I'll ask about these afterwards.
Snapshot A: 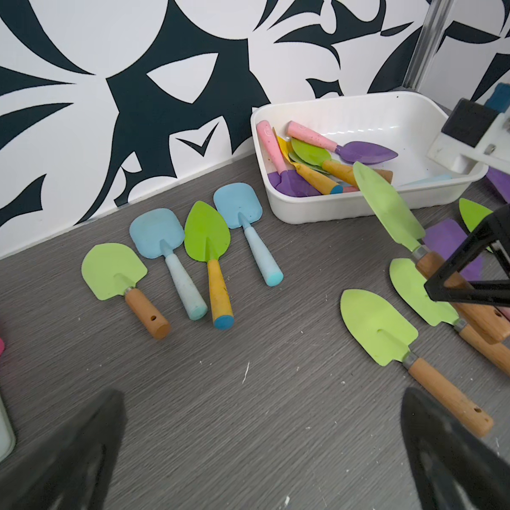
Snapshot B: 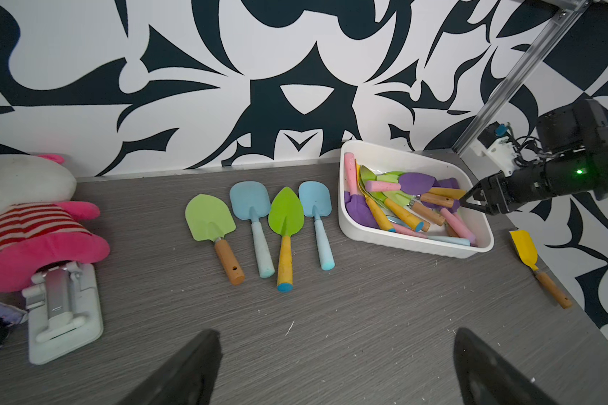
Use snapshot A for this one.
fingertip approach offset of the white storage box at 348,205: 33.8 centimeters
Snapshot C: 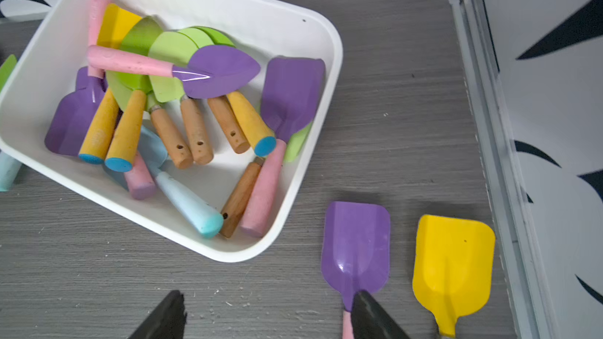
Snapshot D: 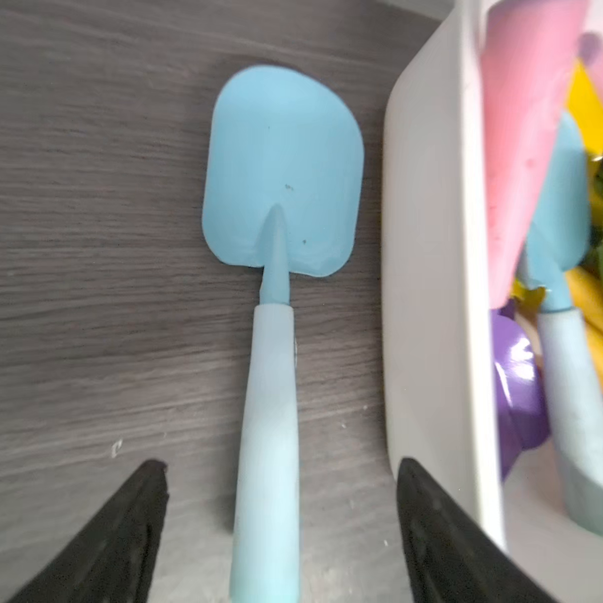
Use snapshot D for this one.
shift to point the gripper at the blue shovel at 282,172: 0.4 centimeters right; 6.4 centimeters up
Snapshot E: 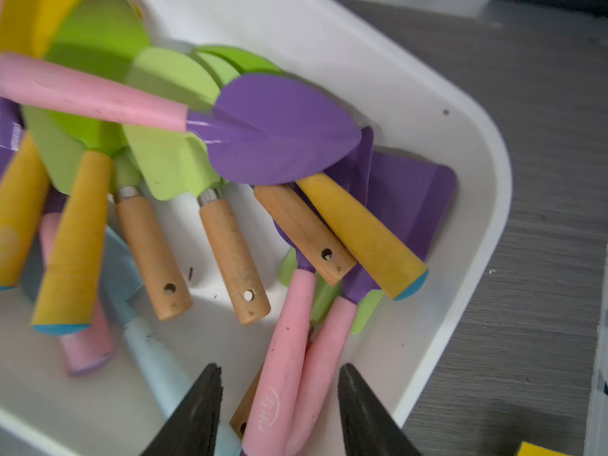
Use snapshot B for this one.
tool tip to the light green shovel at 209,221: 42.3 centimeters
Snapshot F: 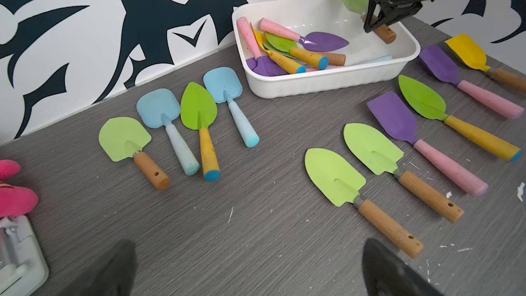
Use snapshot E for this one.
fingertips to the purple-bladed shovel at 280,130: 0.4 centimeters left; 6.9 centimeters up; 9.8 centimeters forward
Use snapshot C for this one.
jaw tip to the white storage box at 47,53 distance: 39.3 centimeters
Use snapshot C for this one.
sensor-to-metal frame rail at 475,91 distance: 29.8 centimeters
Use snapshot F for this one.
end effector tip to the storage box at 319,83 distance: 39.7 centimeters
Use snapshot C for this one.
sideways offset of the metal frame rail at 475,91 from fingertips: 24.3 centimeters right
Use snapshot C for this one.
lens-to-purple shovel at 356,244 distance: 24.3 centimeters
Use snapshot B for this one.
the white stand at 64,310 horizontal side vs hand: left
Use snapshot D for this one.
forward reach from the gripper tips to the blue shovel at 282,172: 9.7 centimeters
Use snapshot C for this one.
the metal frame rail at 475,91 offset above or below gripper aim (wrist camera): 2.4 centimeters up
